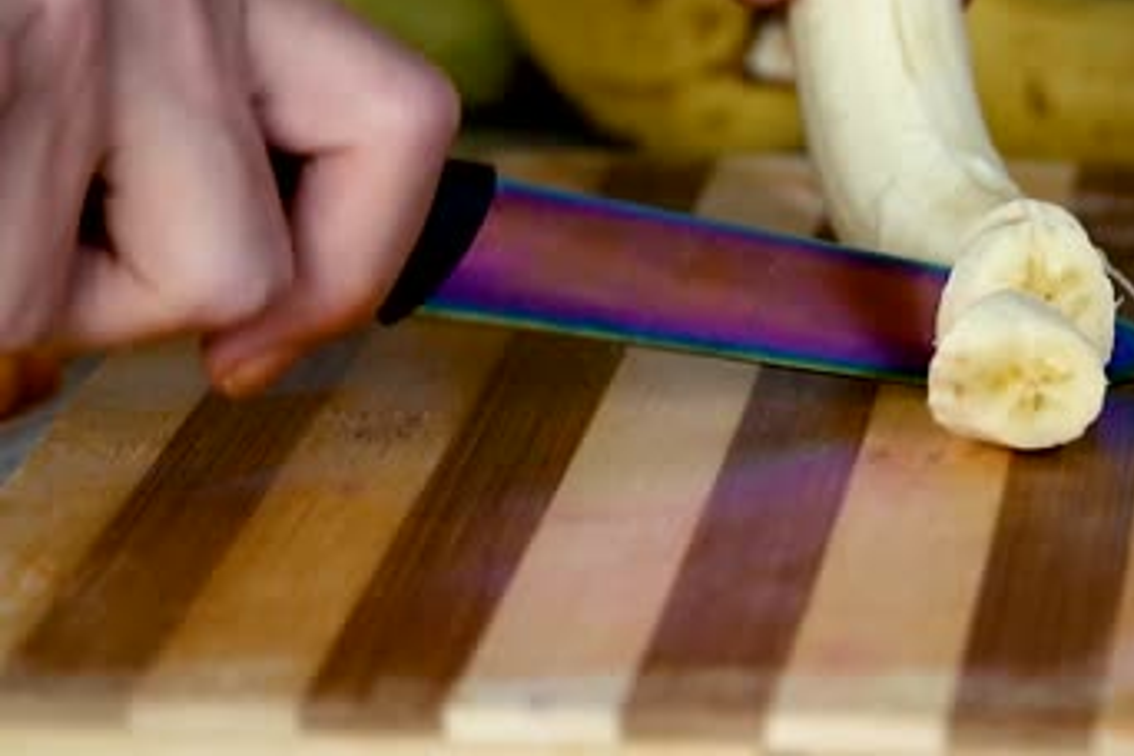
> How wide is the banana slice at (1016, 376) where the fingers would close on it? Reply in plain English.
Something like 3.0 cm.
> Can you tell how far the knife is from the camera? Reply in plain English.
It's 91.6 cm away.
